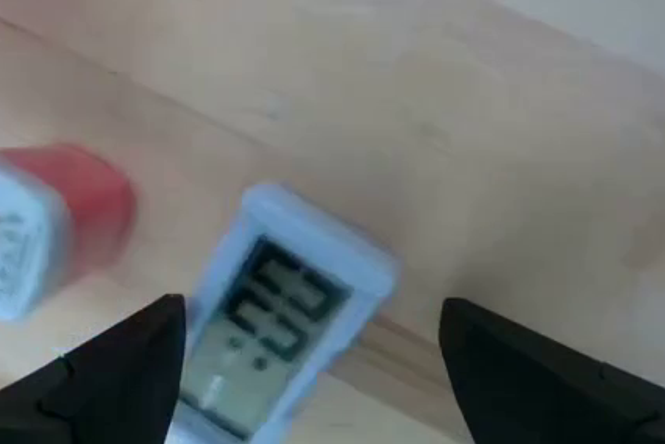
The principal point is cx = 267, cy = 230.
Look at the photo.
Could you estimate how far the red-and-white plug is from the gripper's fingertips in each direction? Please give signed x, y, z in m, where the axes are x right, y down, z forward.
Answer: [-0.057, -0.015, -0.014]
Determine where the small white display lies with respect to the gripper's fingertips, reporting x, y, z in m with camera axes x right, y down, z forward.
Answer: [-0.009, 0.003, -0.001]
